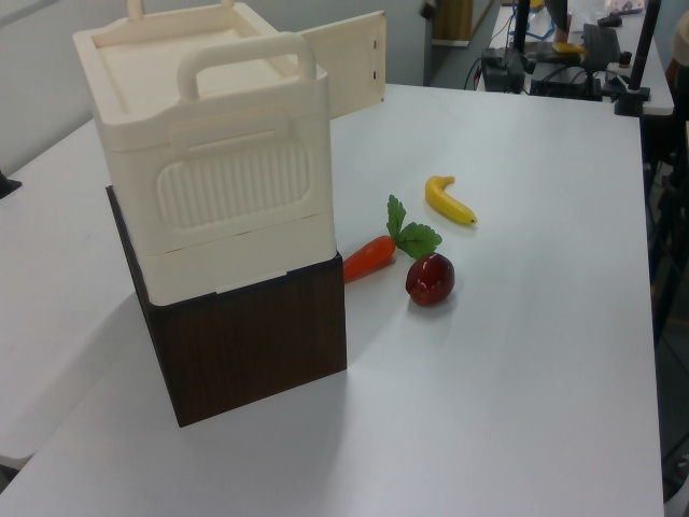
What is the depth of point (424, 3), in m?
1.046
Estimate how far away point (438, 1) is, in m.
1.041
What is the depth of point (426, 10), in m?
1.053
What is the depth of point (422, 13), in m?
1.064
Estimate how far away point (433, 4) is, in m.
1.041
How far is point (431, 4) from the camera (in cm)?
104.2
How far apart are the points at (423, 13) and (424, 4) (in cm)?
1.4
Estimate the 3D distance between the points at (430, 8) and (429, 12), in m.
0.007
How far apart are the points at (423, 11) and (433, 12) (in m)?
0.016
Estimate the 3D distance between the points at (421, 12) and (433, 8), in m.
0.020
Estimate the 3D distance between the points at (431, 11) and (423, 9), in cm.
1.3
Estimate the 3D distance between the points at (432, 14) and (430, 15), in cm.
0.4
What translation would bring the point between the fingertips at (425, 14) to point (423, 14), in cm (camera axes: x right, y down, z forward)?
-0.4, 0.2, -0.6
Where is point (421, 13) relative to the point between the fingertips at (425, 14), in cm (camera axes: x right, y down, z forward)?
-0.8, 0.0, -0.5
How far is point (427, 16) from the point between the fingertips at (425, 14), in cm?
1.0
